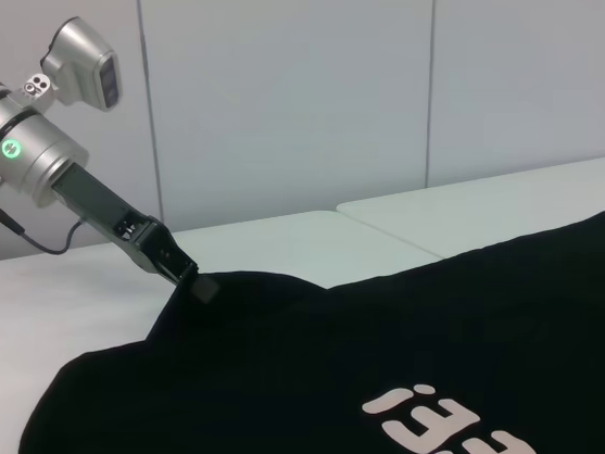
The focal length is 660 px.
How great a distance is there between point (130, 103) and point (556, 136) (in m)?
0.667

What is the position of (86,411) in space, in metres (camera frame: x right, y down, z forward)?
(-0.134, 0.115, 0.414)

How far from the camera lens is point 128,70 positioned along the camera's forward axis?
78.8 cm

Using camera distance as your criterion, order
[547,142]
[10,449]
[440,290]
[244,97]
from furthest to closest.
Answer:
[547,142], [244,97], [440,290], [10,449]

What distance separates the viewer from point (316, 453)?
1.213ft

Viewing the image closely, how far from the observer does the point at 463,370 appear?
17.70 inches

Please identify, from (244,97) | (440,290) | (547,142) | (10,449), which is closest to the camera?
(10,449)

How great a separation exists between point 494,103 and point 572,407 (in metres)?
0.674

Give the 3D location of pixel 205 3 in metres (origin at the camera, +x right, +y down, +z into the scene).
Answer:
(-0.115, -0.267, 0.798)

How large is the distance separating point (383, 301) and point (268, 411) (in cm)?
18.7

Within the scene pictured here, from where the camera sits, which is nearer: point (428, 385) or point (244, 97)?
point (428, 385)

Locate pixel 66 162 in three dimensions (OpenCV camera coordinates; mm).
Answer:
(-180, -49, 510)

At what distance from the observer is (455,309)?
1.798 ft

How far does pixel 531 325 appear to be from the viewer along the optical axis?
1.695 feet

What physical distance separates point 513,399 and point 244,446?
6.73 inches

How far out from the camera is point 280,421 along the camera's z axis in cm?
40.0

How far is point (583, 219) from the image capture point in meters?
0.782

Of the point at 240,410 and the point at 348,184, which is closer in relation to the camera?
the point at 240,410

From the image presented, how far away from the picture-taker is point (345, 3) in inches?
33.95

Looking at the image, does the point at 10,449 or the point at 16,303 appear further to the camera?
the point at 16,303

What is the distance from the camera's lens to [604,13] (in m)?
1.020

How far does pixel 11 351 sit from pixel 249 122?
0.443m

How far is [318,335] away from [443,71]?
0.571 m
